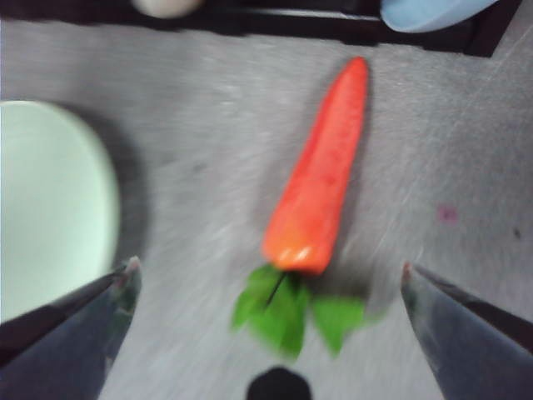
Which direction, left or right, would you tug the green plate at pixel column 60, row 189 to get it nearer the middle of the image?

Right.

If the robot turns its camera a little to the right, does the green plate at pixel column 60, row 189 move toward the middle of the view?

No.

